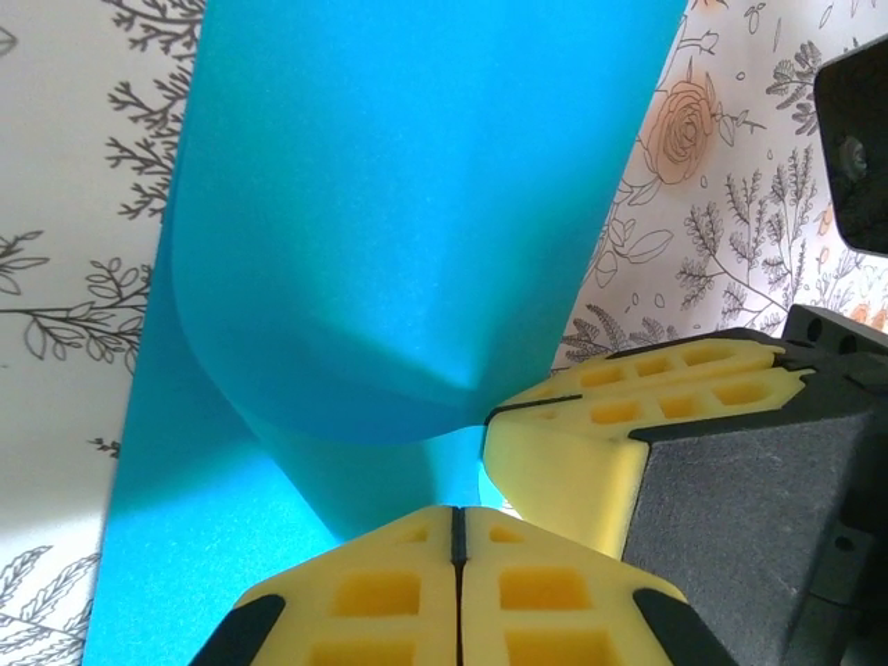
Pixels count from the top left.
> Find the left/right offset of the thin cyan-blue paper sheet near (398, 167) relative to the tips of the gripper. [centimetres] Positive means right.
-1.1
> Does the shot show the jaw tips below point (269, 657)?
no
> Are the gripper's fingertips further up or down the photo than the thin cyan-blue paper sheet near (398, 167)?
down
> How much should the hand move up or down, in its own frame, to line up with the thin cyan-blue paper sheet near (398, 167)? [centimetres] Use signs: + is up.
5.6
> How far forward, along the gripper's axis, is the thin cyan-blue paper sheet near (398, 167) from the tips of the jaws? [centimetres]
3.3
